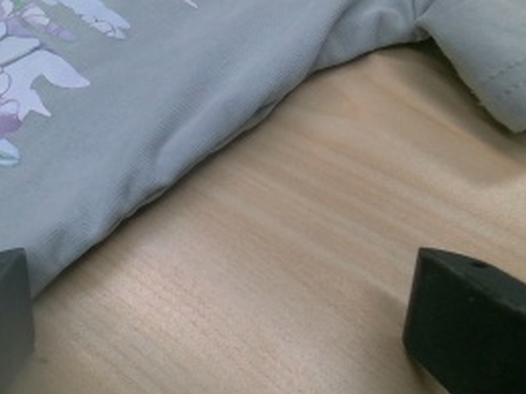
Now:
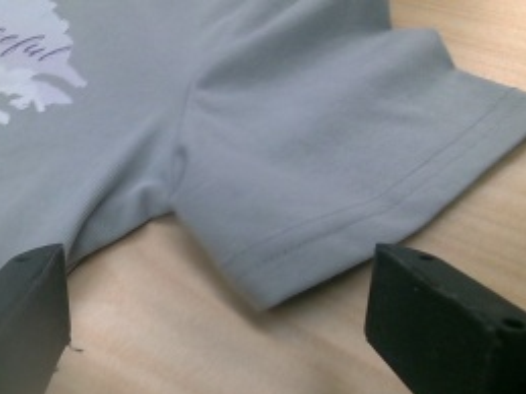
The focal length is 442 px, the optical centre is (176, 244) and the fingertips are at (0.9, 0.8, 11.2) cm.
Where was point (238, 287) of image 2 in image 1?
[501, 102]
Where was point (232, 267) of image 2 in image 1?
[501, 79]
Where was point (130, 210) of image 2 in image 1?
[365, 31]
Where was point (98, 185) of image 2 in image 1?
[332, 4]
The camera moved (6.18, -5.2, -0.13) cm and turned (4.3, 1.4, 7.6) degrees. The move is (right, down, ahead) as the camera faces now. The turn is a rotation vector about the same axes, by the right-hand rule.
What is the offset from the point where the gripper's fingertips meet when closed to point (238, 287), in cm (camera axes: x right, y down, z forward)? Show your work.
In image 1: (501, 102)
Lens distortion: small
Without the rotation = (501, 102) rotated by (-4.3, -1.4, -7.6) degrees = (459, 101)
Parallax in x = 459 - 238 = 221 px
Pixels from centre = 459 - 176 = 283 px
Depth = (focal length * move right - pixels from centre * move ahead) / parallax = (442 * 6.18 - 283 * (-0.13)) / 221 = (2731.56 - (-36.79)) / 221 = 2768.35 / 221 = 12.5 cm
Right of the camera = (x - centre x) * depth / focal length = (238 - 176) * 12.5 / 442 = 1.8 cm
Down from the camera = (y - centre y) * depth / focal length = (287 - 244) * 12.5 / 442 = 1.2 cm
Offset = (right, down, depth) - fingertips = (1.8, 1.2, 12.5) - (0.9, 0.8, 11.2) = (0.9, 0.4, 1.3) cm
Between the fingers? maybe
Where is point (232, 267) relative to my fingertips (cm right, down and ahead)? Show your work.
In image 1: (501, 79)
Lens distortion: small
Without the rotation = (501, 79) rotated by (-4.3, -1.4, -7.6) degrees = (455, 80)
Parallax in x = 455 - 232 = 223 px
Pixels from centre = 455 - 176 = 279 px
Depth = (focal length * move right - pixels from centre * move ahead) / parallax = (442 * 6.18 - 279 * (-0.13)) / 223 = (2731.56 - (-36.27)) / 223 = 2767.83 / 223 = 12.4 cm
Right of the camera = (x - centre x) * depth / focal length = (232 - 176) * 12.4 / 442 = 1.6 cm
Down from the camera = (y - centre y) * depth / focal length = (267 - 244) * 12.4 / 442 = 0.6 cm
Offset = (right, down, depth) - fingertips = (1.6, 0.6, 12.4) - (0.9, 0.8, 11.2) = (0.7, -0.2, 1.2) cm
Between the fingers? maybe
